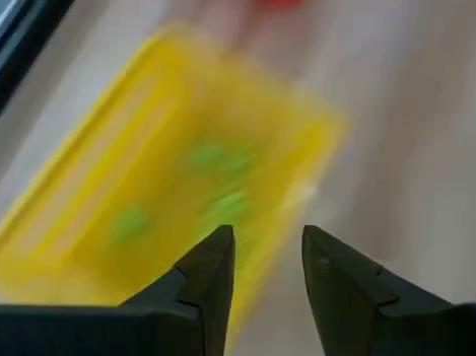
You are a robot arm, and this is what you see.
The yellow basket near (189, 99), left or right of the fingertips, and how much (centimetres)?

4.5 centimetres to the left.

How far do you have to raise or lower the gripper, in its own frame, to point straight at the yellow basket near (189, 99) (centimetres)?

3.4 centimetres up.

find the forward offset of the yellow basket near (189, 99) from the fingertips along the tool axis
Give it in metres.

0.124 metres.

